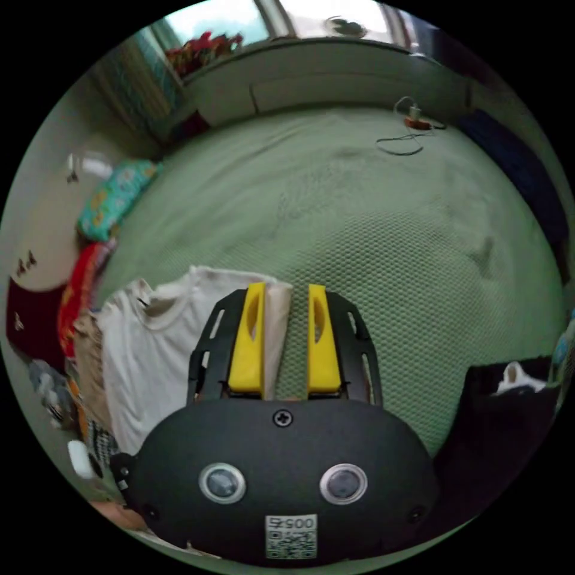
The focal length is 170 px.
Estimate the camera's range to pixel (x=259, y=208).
288mm
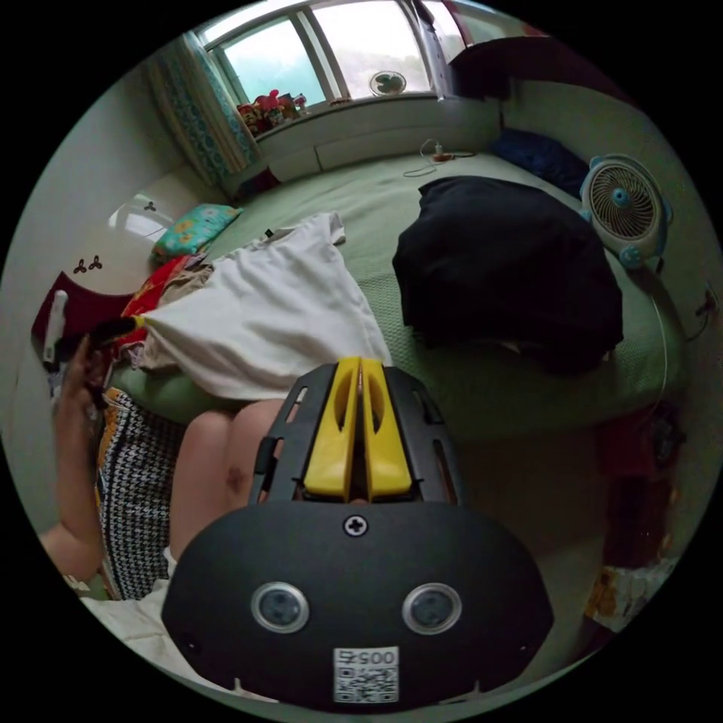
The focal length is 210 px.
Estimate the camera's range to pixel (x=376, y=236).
437mm
